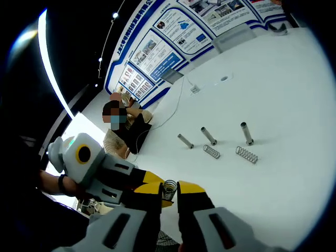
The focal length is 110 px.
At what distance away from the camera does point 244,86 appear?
29.2 cm

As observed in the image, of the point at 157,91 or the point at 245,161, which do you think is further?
the point at 157,91

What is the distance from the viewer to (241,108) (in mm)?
254

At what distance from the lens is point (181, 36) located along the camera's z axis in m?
1.520

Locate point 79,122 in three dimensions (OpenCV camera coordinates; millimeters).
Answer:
(-3607, -301, 3263)

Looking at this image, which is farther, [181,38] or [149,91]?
[149,91]

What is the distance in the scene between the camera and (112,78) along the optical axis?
3.309 m

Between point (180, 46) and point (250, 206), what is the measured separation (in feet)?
7.954

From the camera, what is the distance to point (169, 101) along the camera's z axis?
0.828 meters

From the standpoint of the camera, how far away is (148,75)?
2704 mm

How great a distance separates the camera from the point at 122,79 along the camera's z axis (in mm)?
3182

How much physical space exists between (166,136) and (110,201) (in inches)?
15.35

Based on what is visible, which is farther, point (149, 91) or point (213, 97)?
point (149, 91)

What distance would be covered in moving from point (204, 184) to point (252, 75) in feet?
1.299

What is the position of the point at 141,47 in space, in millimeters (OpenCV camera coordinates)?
(-677, -1950, 2004)

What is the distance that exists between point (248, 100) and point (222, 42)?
0.837 m

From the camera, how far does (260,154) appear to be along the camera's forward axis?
0.151m

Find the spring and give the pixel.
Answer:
(169,188)
